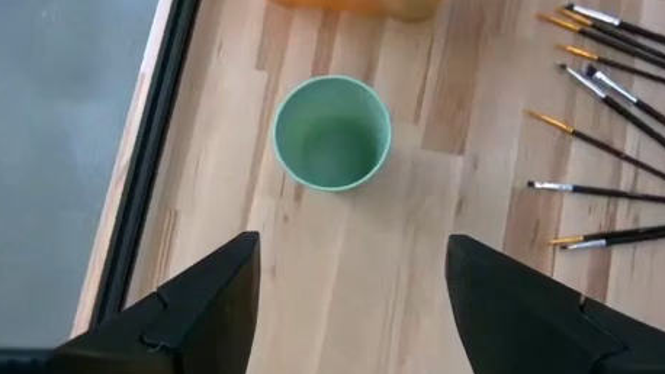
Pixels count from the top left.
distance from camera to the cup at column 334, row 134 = 41.5 centimeters
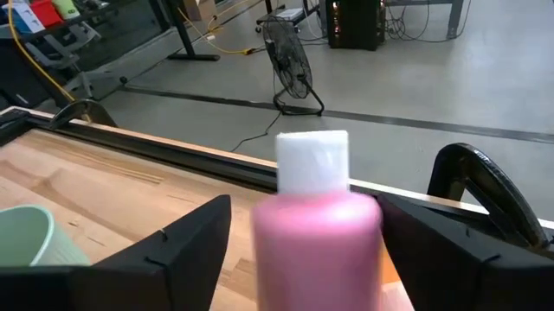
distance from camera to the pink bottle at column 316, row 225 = 8.0 centimeters
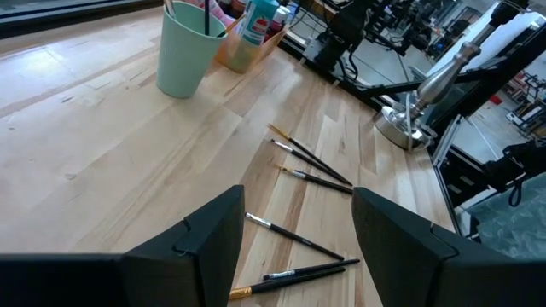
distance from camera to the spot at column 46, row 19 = 35.9 centimeters
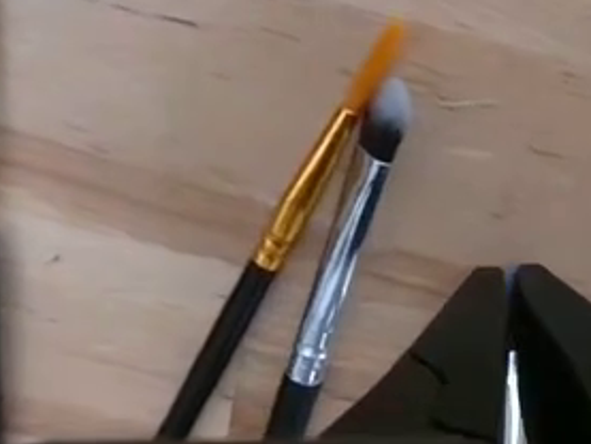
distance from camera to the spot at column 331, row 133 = 10.4 centimeters
